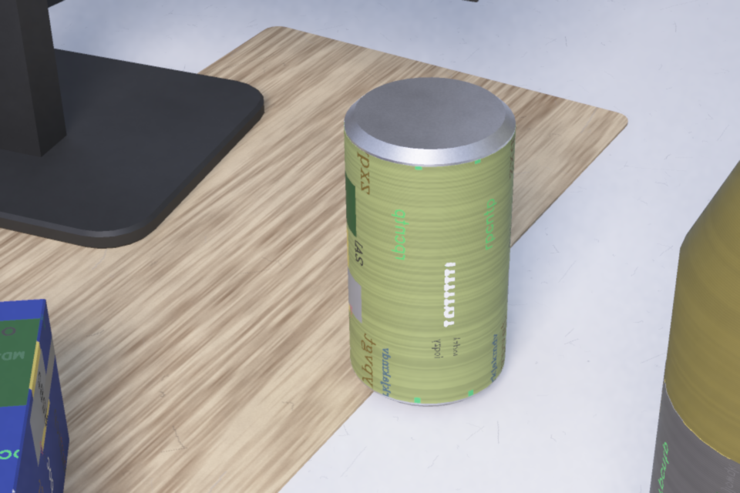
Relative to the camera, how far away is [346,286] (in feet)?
2.222

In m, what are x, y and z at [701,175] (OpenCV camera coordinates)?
(0.172, -0.037, 0.759)

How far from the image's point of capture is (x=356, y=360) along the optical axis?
0.611 m

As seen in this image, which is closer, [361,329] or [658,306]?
[361,329]

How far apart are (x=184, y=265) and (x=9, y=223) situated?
93 millimetres

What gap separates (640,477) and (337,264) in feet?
0.623

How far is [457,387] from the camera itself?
59.7 centimetres

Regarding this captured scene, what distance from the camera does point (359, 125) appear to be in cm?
55.4

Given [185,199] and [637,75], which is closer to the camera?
[185,199]

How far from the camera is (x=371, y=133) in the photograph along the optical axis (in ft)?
1.798

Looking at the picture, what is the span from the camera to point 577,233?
0.716m

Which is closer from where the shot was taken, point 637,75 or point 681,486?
point 681,486

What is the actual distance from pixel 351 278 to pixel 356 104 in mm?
72

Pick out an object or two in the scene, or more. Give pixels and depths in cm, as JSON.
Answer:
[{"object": "can", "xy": [428, 238], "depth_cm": 55.4}]

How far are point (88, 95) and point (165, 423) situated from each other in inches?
10.97

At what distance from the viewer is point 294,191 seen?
2.456 ft

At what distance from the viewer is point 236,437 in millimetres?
591

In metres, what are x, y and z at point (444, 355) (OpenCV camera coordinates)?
(0.030, 0.044, 0.586)
